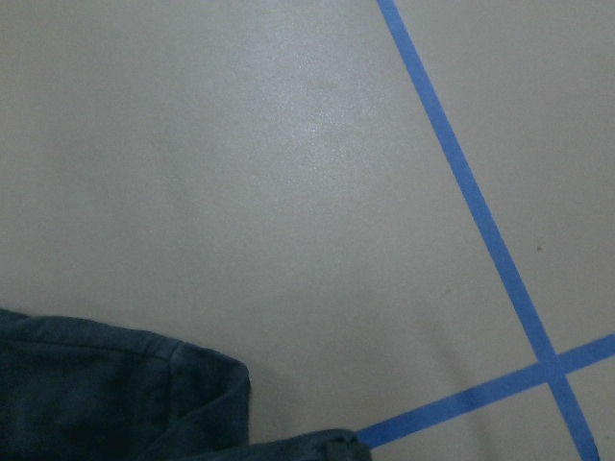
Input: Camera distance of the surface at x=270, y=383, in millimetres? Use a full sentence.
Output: The camera is separated from the surface at x=270, y=383 by 216 mm.
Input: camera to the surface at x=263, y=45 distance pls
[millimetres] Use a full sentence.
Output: Along the camera's viewing axis, the surface at x=263, y=45 is 265 mm out.
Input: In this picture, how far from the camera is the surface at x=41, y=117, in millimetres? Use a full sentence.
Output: Looking through the camera, the surface at x=41, y=117 is about 252 mm away.
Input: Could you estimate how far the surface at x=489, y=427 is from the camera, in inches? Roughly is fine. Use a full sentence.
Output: The range from the camera to the surface at x=489, y=427 is 8 in.
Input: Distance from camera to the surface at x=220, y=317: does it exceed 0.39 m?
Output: no
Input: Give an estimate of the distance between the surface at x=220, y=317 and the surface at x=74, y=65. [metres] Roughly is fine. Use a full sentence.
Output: Going straight from the surface at x=220, y=317 to the surface at x=74, y=65 covers 0.17 m.
